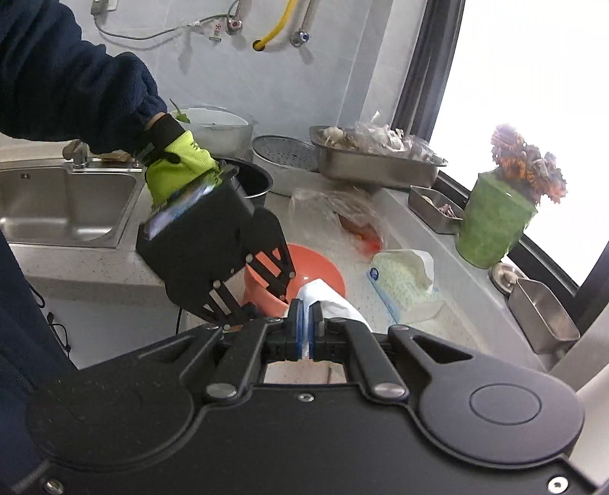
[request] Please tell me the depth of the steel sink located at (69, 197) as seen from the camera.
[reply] It's 62.3 cm away.
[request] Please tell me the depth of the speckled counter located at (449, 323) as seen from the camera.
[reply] It's 40.0 cm away.
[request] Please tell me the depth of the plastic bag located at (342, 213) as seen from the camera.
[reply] It's 59.4 cm away.
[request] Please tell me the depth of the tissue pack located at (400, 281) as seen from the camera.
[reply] It's 41.1 cm away.
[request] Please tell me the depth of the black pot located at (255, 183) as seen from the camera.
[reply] It's 55.1 cm away.
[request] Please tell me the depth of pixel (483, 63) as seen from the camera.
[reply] It's 54.4 cm away.
